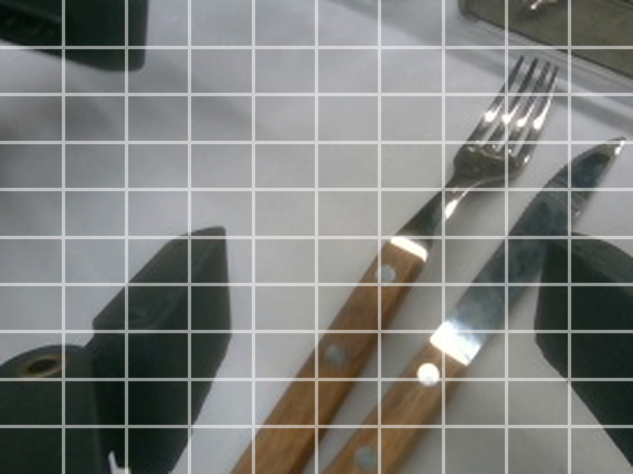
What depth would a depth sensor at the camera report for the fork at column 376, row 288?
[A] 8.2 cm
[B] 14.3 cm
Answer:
[B]
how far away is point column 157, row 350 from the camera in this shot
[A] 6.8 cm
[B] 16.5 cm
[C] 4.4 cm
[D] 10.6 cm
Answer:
[A]
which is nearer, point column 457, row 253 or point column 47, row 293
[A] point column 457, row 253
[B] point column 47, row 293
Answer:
[A]
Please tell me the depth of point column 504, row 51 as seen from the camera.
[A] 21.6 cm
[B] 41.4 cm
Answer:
[A]
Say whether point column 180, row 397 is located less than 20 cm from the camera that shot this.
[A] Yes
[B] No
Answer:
[A]
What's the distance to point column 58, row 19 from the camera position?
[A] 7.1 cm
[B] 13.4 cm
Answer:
[B]
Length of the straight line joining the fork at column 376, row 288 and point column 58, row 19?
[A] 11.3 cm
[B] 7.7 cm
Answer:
[A]
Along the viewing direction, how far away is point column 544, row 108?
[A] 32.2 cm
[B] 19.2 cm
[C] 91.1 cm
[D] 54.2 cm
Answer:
[B]
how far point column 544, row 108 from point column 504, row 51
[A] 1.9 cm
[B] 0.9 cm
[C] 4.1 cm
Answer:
[C]
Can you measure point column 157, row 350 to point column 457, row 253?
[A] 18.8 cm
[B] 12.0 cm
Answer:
[B]
